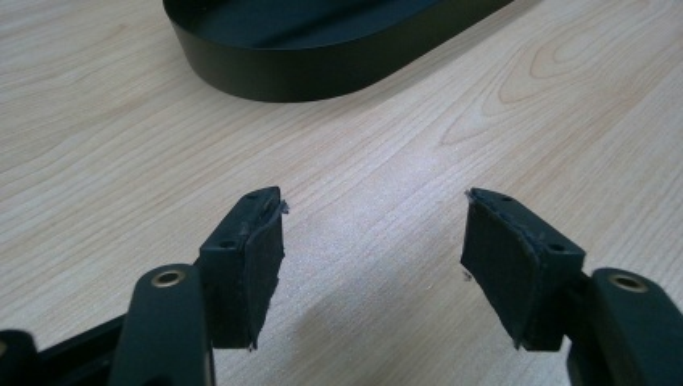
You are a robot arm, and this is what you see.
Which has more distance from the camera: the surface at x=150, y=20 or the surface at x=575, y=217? surface at x=150, y=20
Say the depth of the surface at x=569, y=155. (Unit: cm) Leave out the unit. 15.8
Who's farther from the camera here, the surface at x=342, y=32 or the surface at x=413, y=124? surface at x=342, y=32
